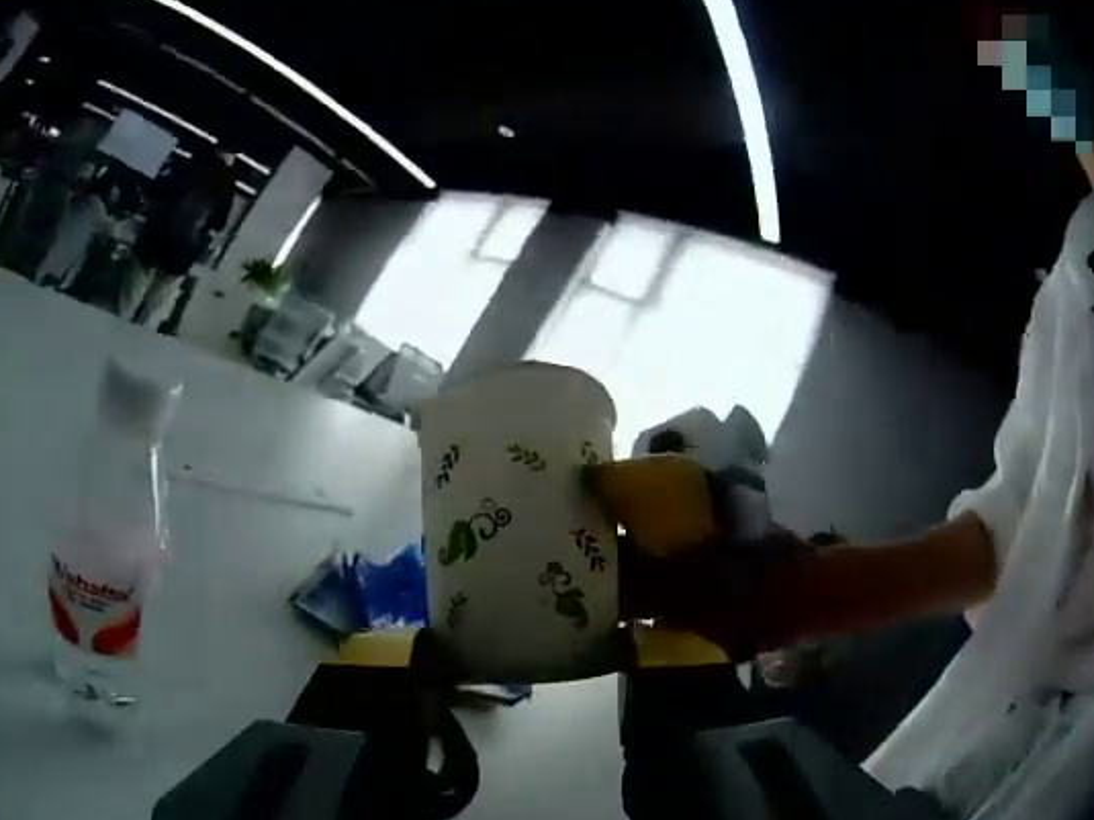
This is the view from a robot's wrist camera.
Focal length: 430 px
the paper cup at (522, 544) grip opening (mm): 50
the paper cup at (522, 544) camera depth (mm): 104
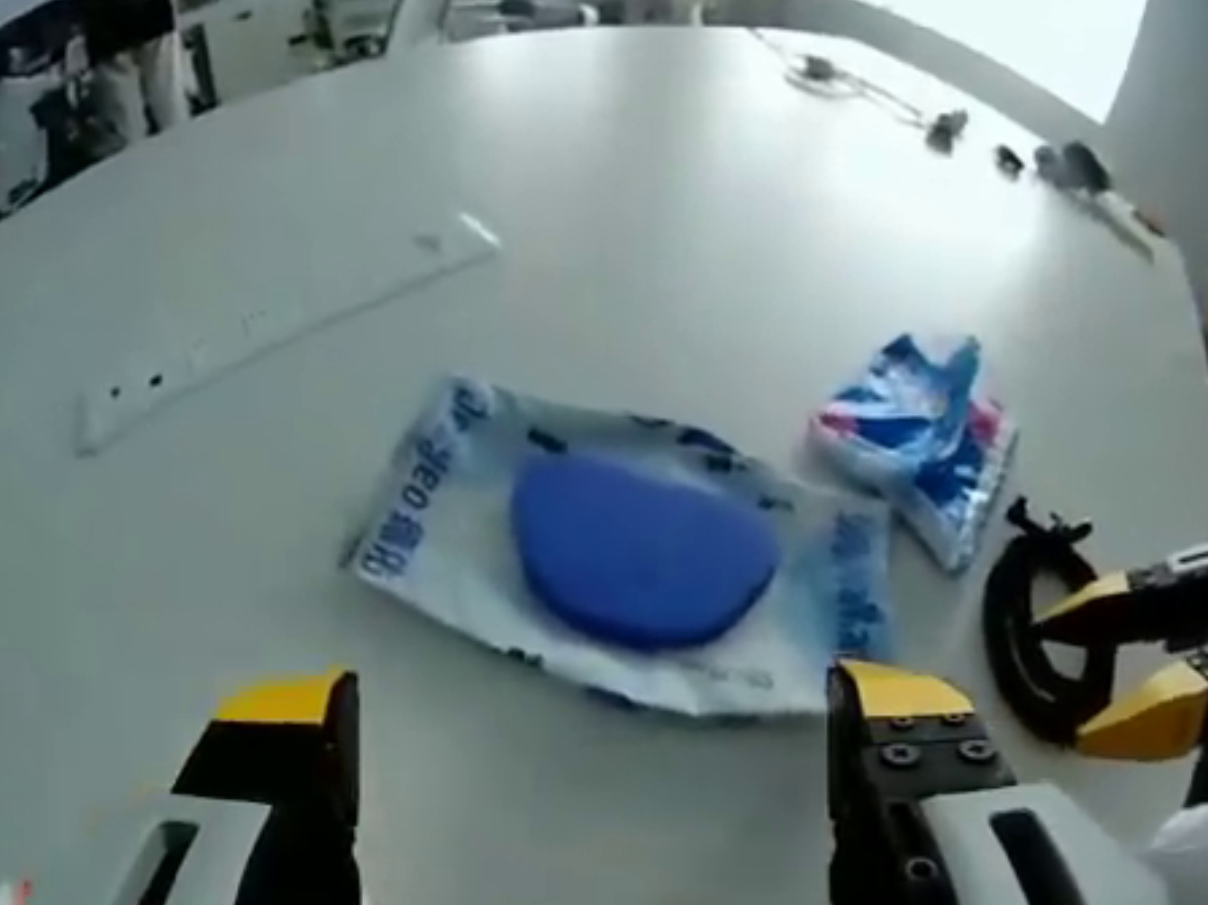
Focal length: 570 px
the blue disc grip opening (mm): 101
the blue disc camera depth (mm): 216
